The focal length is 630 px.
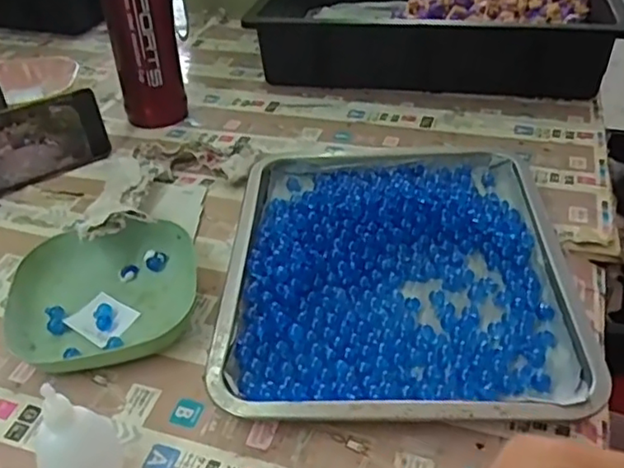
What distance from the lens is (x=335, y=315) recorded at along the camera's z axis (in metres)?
0.476

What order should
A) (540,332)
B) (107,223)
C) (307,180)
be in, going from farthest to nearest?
(307,180)
(107,223)
(540,332)

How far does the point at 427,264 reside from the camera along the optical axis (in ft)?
1.692

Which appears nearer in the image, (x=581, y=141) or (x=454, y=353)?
(x=454, y=353)

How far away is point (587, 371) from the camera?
411 millimetres

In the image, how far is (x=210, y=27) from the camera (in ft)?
3.397

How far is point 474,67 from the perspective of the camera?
757 mm

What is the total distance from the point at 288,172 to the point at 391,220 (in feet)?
0.439

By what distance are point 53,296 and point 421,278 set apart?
299 mm

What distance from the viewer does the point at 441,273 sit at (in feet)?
1.675

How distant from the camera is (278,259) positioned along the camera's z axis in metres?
0.503

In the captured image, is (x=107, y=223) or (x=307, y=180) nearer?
(x=107, y=223)

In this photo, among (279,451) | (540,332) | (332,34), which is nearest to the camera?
(279,451)

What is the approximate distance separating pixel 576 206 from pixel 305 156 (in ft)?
0.843

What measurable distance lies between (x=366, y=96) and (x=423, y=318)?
1.257ft

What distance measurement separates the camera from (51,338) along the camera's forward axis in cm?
48.4

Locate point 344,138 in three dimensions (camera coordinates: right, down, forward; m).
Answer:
(0.036, -0.106, 0.702)

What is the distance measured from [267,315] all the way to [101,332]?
131 mm

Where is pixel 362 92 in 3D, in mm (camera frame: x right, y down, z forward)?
(62, -175, 785)

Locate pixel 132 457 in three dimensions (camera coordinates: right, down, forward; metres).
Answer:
(-0.117, 0.145, 0.408)

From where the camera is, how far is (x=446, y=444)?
1.312 feet

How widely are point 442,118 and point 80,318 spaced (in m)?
0.458
